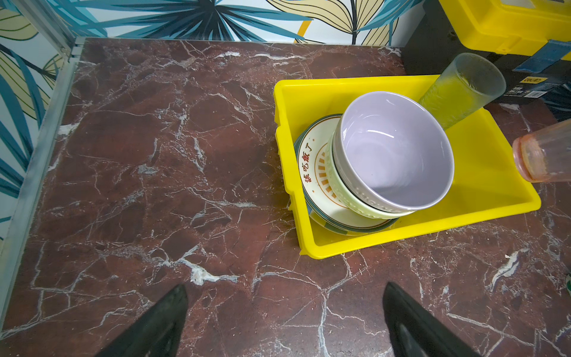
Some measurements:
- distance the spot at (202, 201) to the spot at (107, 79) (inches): 11.9
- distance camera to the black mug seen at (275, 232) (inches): no black mug in this image
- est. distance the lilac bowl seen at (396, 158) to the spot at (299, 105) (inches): 6.9
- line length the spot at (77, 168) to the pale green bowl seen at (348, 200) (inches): 16.5
